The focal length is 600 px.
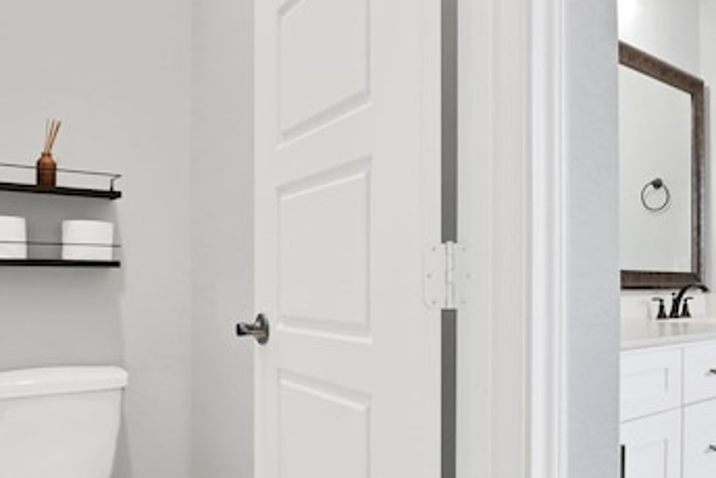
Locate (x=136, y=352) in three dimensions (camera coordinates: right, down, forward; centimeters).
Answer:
(-72, 38, 202)

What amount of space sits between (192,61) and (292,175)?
3.81ft

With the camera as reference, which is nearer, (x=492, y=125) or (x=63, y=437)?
(x=492, y=125)

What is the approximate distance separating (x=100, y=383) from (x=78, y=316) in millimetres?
287

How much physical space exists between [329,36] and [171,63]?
47.6 inches

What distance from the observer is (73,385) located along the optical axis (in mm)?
1729

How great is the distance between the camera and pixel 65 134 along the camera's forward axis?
198cm

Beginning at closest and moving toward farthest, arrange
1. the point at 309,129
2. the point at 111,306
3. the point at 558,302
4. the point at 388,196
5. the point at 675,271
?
the point at 558,302 → the point at 388,196 → the point at 309,129 → the point at 111,306 → the point at 675,271

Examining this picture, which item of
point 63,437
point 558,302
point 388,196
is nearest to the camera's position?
point 558,302

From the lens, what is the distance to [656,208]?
2442mm

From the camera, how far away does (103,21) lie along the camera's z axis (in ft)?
6.76

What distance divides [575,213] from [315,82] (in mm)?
573

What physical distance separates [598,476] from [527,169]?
1.48 feet

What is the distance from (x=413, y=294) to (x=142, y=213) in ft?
4.72

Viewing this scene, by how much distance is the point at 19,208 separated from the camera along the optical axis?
6.25ft

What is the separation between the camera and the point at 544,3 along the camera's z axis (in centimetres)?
79

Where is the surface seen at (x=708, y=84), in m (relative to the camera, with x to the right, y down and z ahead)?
(1.65, -0.72, 2.71)

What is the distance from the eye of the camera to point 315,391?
3.63 ft

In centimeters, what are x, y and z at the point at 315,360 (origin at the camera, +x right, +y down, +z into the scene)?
(-7, 23, 110)

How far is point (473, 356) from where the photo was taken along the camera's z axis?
835 millimetres

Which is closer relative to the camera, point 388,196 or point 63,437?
point 388,196

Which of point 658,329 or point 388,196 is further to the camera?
point 658,329

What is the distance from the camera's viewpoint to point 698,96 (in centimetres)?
266
